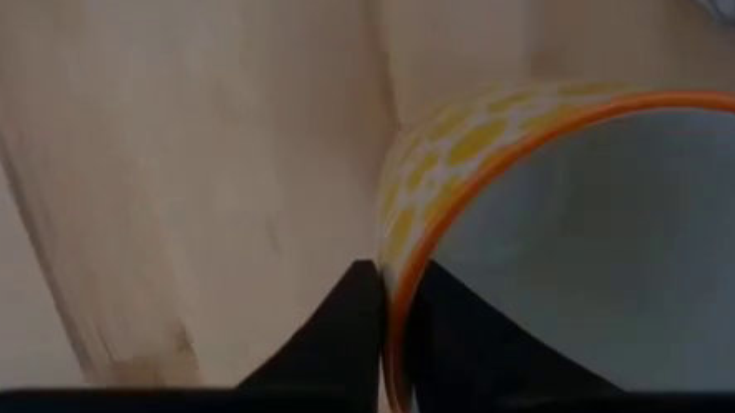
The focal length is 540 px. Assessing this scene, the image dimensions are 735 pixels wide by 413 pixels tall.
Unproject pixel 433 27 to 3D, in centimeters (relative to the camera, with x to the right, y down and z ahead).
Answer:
(2.2, -6.0, 17.9)

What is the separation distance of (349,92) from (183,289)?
0.318 feet

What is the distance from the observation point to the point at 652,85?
0.191 meters

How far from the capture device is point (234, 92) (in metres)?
0.180

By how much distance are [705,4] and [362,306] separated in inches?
6.65

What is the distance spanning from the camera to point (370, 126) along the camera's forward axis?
18.8 centimetres

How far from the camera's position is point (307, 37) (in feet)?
0.578

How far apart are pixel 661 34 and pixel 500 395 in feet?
0.566

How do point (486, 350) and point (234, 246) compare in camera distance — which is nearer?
point (486, 350)

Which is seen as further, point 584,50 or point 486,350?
point 584,50

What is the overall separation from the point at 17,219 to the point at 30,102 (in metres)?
0.044

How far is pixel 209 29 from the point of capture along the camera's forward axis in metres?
0.173

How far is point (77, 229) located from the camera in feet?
0.626

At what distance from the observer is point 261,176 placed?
0.625 feet

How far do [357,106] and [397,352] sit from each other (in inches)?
4.38

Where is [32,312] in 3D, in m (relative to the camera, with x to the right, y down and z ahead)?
(-0.128, 0.041, 0.200)

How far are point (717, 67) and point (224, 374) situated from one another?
21.7 cm

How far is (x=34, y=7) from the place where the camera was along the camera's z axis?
0.166 metres

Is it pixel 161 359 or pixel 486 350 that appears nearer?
pixel 486 350

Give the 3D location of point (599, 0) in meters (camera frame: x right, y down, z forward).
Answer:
(0.078, -0.069, 0.180)

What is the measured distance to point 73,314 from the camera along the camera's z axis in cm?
20.2
